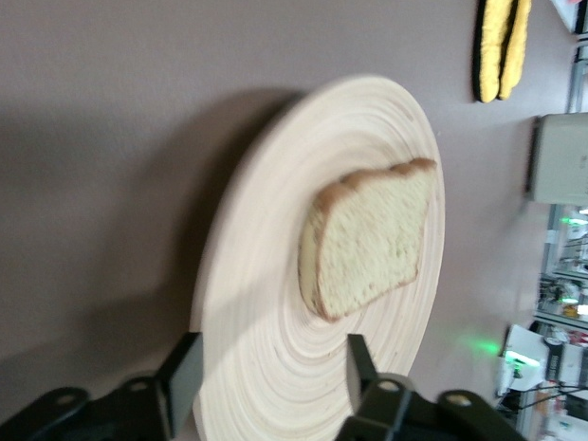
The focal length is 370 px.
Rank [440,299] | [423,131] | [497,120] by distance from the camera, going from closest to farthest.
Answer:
[423,131] → [440,299] → [497,120]

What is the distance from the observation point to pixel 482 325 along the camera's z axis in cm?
83.4

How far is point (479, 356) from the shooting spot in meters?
0.851

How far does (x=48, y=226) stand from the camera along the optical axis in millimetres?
151

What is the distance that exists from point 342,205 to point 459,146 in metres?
0.369

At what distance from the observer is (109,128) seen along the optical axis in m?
0.164

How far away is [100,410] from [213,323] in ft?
0.239

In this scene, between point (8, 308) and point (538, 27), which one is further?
point (538, 27)

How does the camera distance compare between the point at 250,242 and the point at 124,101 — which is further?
the point at 250,242

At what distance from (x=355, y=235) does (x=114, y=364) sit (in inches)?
6.67

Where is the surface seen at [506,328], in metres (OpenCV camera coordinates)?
(0.657, 0.334, 1.116)

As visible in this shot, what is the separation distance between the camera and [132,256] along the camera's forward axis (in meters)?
0.180

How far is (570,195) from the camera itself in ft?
3.232

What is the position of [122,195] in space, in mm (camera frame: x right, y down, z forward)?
(-80, -12, 172)

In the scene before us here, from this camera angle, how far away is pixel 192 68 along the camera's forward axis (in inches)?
7.54

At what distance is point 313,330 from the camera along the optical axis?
0.283m

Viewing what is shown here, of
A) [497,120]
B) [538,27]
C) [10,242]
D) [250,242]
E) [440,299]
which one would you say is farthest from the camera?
[538,27]

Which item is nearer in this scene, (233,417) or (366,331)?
(233,417)

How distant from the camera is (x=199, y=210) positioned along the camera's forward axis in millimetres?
207

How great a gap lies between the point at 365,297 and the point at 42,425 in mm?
237

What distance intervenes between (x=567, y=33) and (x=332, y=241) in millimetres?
1537

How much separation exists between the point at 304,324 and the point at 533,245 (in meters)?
1.383

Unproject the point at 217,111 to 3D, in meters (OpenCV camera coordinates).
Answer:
(-0.043, -0.061, 0.207)
